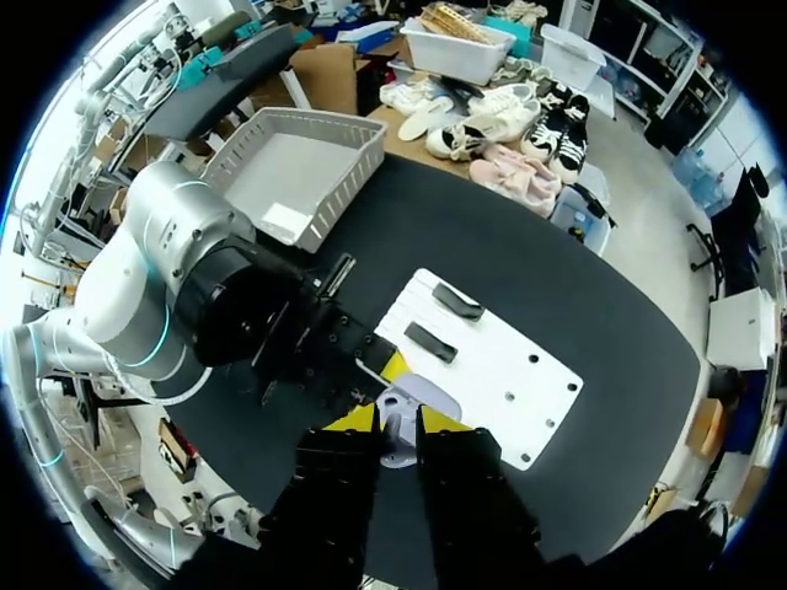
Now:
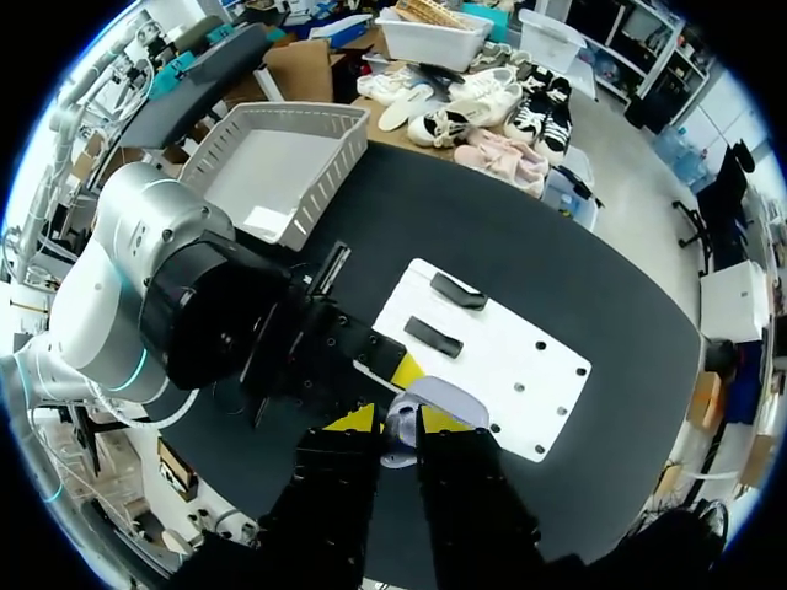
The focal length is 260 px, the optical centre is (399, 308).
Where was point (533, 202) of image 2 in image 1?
[538, 220]
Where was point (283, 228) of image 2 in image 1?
[300, 231]
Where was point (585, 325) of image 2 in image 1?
[580, 342]
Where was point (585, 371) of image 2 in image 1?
[577, 387]
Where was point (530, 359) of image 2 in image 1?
[522, 371]
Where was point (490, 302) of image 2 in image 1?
[486, 314]
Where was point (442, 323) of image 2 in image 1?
[440, 330]
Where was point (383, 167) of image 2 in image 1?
[397, 179]
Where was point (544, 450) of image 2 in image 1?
[530, 459]
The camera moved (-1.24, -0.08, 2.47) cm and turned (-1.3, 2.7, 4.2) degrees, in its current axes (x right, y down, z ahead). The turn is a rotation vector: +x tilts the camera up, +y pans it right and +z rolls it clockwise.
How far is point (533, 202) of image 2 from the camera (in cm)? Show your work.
Match in image 1: (538, 220)
Lens distortion: too large to triangulate
Depth ≈ 34.1 cm
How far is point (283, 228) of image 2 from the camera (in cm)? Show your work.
Match in image 1: (300, 231)
Lens distortion: too large to triangulate
Depth ≈ 27.6 cm
